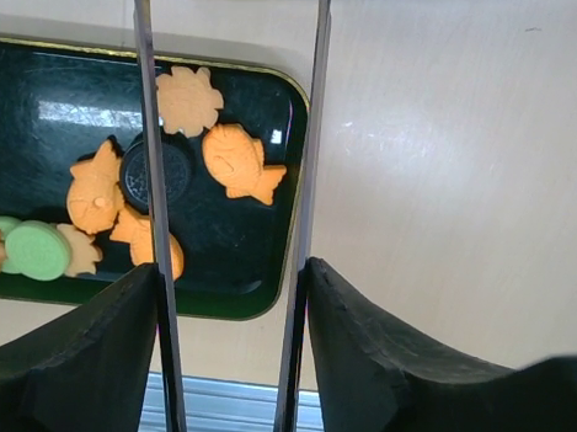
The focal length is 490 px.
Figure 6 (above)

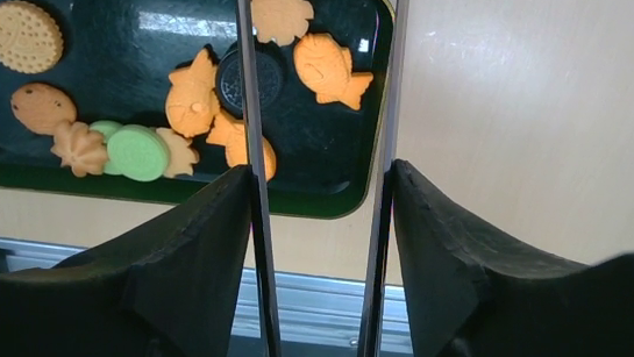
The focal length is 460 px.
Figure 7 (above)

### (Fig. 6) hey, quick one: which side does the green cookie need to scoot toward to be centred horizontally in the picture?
right

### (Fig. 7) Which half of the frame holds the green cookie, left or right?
left

